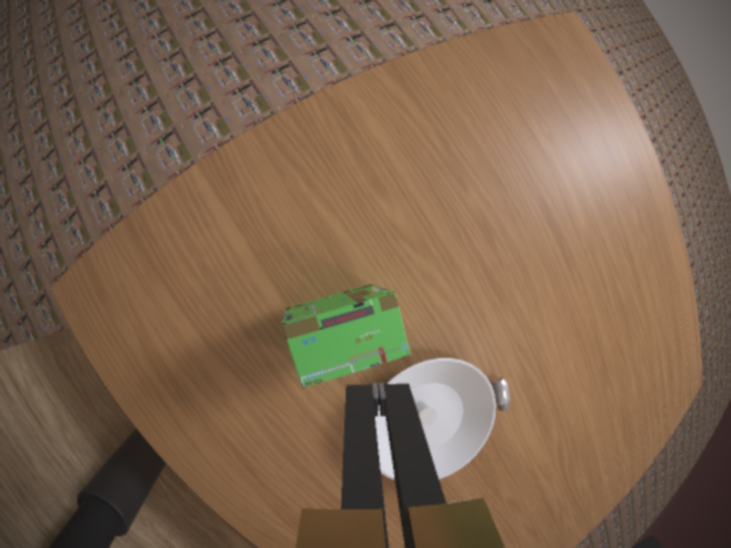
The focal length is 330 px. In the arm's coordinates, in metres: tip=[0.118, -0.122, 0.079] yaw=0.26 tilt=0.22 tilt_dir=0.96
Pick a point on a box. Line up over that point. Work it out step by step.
Box: pixel (344, 333)
Where the gripper would land: (347, 344)
Gap right in the picture ≈ -0.003 m
Gap up in the picture ≈ 0.009 m
Picture right, in the arm's axes = (cos(yaw), sin(yaw)) = (cos(0.26), sin(0.26)) = (0.966, 0.257)
Picture up, in the arm's axes = (-sin(yaw), cos(yaw)) = (-0.257, 0.966)
Move = gap right · picture right + gap up · picture up = -0.003 · (0.966, 0.257) + 0.009 · (-0.257, 0.966) = (-0.005, 0.008) m
Goal = tip + move = (0.118, -0.122) + (-0.005, 0.008) = (0.113, -0.114) m
Length of the move = √((-0.005)² + 0.008²) = 0.009 m
Lined up to begin with (within 0.02 m)? 0.009 < 0.02, so yes
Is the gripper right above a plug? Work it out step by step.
Plug: pixel (501, 393)
Where the gripper would land: (347, 344)
Gap right in the picture ≈ 0.202 m
Gap up in the picture ≈ -0.100 m
Picture right, in the arm's axes = (cos(yaw), sin(yaw)) = (cos(0.26), sin(0.26)) = (0.966, 0.257)
Picture up, in the arm's axes = (-sin(yaw), cos(yaw)) = (-0.257, 0.966)
Move = gap right · picture right + gap up · picture up = 0.202 · (0.966, 0.257) + (-0.100) · (-0.257, 0.966) = (0.221, -0.045) m
Goal = tip + move = (0.118, -0.122) + (0.221, -0.045) = (0.339, -0.167) m
Length of the move = √(0.221² + (-0.045)²) = 0.226 m
Lined up (within 0.02 m)? 0.226 ≥ 0.02, so no
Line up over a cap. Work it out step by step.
Cap: pixel (426, 413)
Where the gripper would land: (347, 344)
Gap right in the picture ≈ 0.097 m
Gap up in the picture ≈ -0.106 m
Picture right, in the arm's axes = (cos(yaw), sin(yaw)) = (cos(0.26), sin(0.26)) = (0.966, 0.257)
Picture up, in the arm's axes = (-sin(yaw), cos(yaw)) = (-0.257, 0.966)
Move = gap right · picture right + gap up · picture up = 0.097 · (0.966, 0.257) + (-0.106) · (-0.257, 0.966) = (0.121, -0.077) m
Goal = tip + move = (0.118, -0.122) + (0.121, -0.077) = (0.239, -0.199) m
Length of the move = √(0.121² + (-0.077)²) = 0.143 m
Lined up to begin with (within 0.02 m)? 0.143 ≥ 0.02, so no
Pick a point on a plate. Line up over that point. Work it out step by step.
Plate: pixel (456, 413)
Where the gripper would land: (347, 344)
Gap right in the picture ≈ 0.147 m
Gap up in the picture ≈ -0.125 m
Picture right, in the arm's axes = (cos(yaw), sin(yaw)) = (cos(0.26), sin(0.26)) = (0.966, 0.257)
Picture up, in the arm's axes = (-sin(yaw), cos(yaw)) = (-0.257, 0.966)
Move = gap right · picture right + gap up · picture up = 0.147 · (0.966, 0.257) + (-0.125) · (-0.257, 0.966) = (0.174, -0.083) m
Goal = tip + move = (0.118, -0.122) + (0.174, -0.083) = (0.292, -0.205) m
Length of the move = √(0.174² + (-0.083)²) = 0.193 m
Lined up to begin with (within 0.02 m)? 0.193 ≥ 0.02, so no
